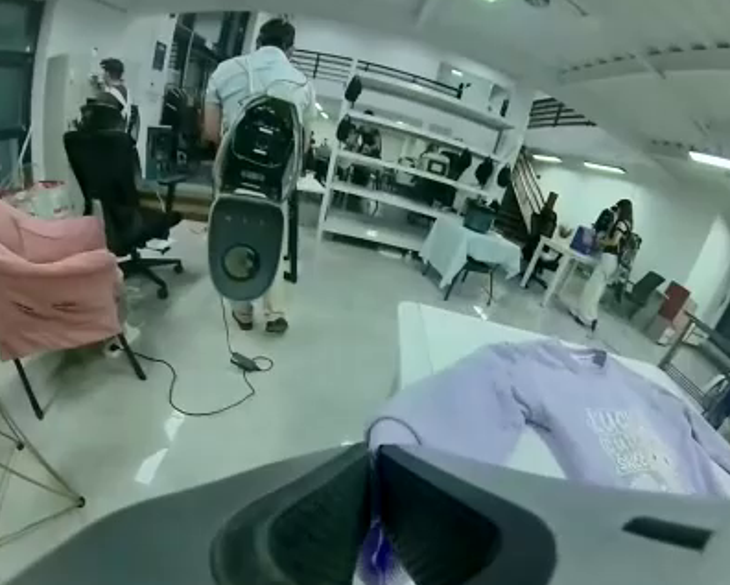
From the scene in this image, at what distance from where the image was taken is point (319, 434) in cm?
108.8

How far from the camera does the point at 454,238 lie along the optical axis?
239.0 centimetres

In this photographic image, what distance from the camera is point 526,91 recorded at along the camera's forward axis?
2891mm

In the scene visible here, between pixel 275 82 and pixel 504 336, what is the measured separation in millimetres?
1219

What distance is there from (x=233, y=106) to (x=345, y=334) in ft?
4.438

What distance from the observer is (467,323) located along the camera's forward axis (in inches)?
19.93

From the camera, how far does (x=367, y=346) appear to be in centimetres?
169.9

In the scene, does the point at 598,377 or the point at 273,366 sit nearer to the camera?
the point at 598,377

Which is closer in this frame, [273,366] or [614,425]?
[614,425]

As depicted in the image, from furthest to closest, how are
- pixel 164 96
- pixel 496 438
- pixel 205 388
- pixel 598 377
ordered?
pixel 164 96, pixel 205 388, pixel 598 377, pixel 496 438

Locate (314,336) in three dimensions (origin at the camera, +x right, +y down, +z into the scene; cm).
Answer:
(-30.8, 26.7, 165.4)

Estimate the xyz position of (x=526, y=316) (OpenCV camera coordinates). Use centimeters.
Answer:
(170.4, 23.9, 268.8)

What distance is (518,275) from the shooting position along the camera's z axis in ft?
12.791

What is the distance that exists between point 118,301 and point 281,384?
83.0 cm

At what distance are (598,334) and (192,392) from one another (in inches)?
157.85

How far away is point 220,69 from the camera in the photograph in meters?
0.925

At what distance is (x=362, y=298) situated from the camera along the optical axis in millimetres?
2213

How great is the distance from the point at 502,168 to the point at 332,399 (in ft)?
9.843

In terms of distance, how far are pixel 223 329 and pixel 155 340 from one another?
0.378 meters

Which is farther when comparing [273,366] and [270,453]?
[273,366]

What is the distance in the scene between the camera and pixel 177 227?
2600mm

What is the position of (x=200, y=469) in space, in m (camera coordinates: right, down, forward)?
(-0.594, 0.624, 0.799)

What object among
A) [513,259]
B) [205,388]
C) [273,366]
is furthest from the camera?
[513,259]
